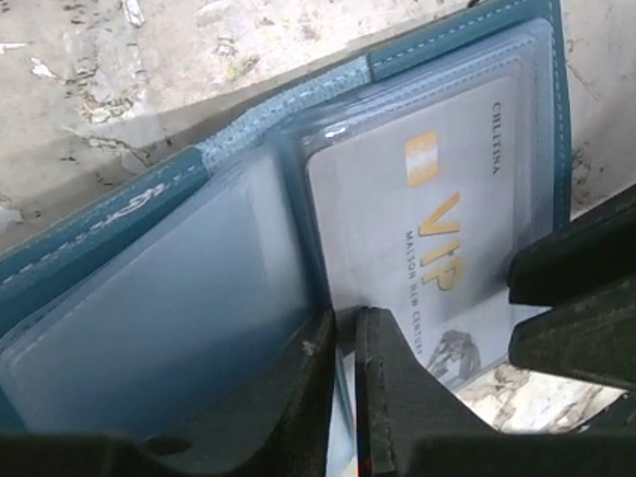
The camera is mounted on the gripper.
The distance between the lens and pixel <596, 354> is 14.4cm.
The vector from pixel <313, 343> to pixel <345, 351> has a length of 3.3cm.
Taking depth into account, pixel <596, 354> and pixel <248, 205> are 8.5cm apart.
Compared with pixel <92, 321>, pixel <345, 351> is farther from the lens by 3.3cm.
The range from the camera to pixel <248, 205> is 12.7cm.
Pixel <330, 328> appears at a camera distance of 13.5cm.
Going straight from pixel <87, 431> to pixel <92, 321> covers 2.3cm.
